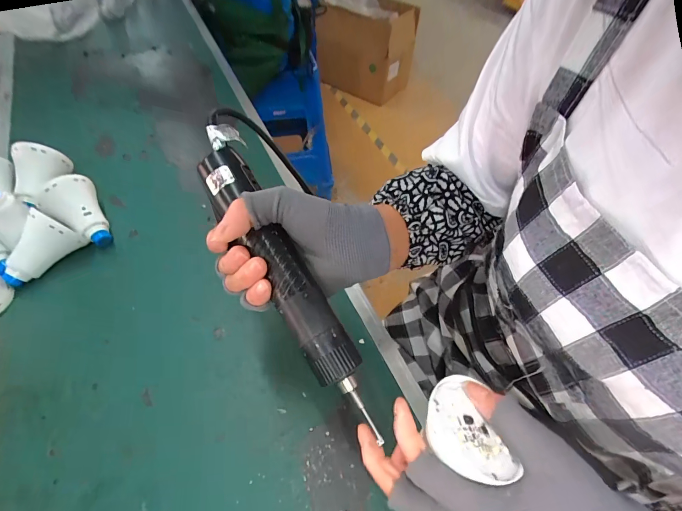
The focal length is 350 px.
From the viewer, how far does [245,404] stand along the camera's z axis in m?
0.346

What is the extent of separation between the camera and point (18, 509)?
0.947 ft

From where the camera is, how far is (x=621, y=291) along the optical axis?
203mm

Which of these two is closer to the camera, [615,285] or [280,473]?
[615,285]

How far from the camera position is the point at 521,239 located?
25.3cm

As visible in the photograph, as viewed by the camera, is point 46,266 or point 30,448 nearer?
point 30,448

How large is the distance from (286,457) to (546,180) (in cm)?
31.2

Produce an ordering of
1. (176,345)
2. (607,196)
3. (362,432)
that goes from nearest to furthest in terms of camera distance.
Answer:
(607,196) → (362,432) → (176,345)

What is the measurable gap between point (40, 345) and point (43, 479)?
13.3 centimetres

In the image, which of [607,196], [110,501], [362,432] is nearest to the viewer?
[607,196]

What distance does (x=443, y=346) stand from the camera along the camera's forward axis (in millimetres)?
478

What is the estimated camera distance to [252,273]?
0.241 m

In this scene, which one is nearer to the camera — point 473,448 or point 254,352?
point 473,448

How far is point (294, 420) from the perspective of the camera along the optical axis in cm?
33.9

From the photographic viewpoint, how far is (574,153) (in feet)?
0.701

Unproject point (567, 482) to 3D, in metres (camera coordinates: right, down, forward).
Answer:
(0.128, 0.128, 0.198)

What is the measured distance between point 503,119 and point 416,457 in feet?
0.831

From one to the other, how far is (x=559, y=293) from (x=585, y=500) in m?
0.118

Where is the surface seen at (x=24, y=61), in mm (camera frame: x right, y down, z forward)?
(-596, -366, 662)

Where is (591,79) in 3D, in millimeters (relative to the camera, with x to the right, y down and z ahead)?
(151, -106, 211)

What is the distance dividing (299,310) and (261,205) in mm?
77

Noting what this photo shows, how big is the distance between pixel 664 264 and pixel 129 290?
0.472 m

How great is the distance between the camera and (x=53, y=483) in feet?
0.986
